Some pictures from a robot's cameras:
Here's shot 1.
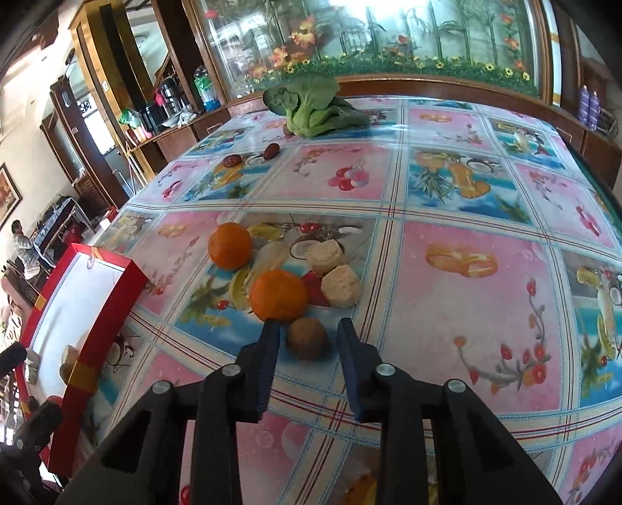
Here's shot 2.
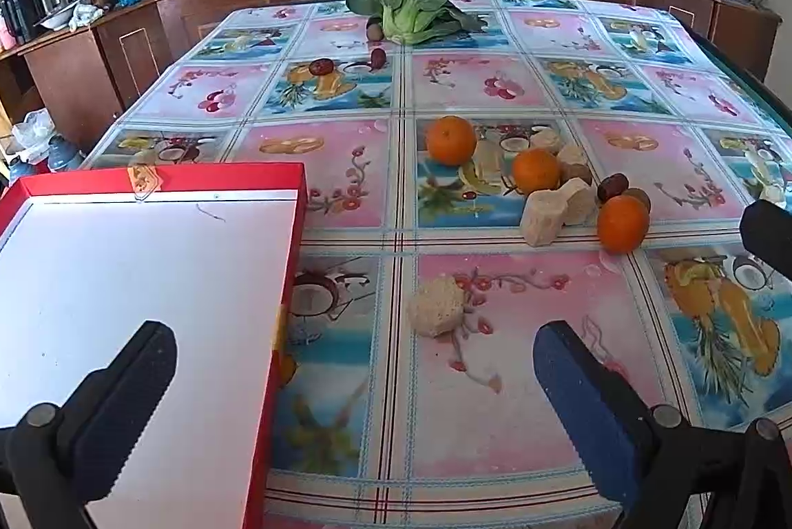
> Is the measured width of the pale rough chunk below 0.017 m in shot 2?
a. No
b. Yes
a
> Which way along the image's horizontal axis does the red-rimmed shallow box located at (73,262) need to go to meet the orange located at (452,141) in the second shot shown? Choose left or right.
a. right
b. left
a
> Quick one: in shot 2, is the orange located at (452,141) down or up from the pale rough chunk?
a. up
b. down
a
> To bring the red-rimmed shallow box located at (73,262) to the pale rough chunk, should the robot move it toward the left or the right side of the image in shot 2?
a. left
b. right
b
